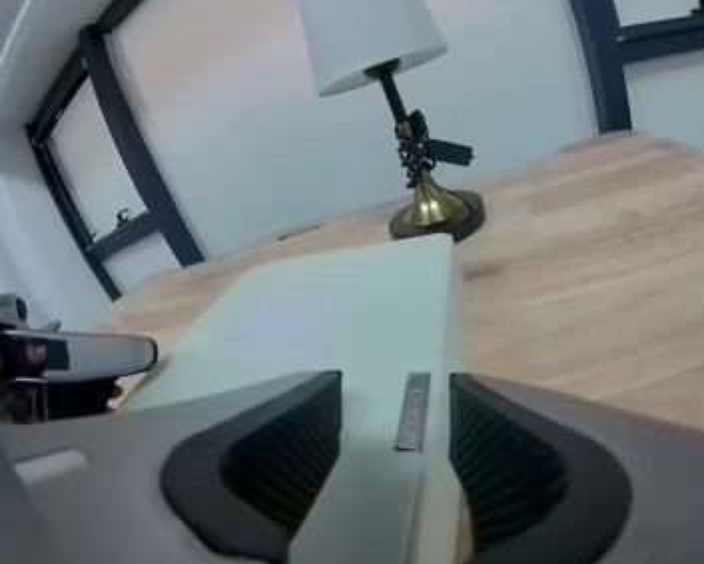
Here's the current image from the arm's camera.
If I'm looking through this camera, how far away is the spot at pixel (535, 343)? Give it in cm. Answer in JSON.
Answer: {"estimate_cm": 17.3}
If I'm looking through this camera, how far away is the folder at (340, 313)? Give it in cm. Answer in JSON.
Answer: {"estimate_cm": 18.7}
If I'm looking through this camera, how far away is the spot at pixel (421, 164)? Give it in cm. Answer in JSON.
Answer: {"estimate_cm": 32.6}
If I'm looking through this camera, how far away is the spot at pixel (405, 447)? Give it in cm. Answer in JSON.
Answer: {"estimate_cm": 11.8}
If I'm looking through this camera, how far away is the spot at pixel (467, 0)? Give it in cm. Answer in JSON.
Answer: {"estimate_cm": 53.6}
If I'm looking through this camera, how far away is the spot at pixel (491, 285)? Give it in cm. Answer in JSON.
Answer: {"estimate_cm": 23.9}
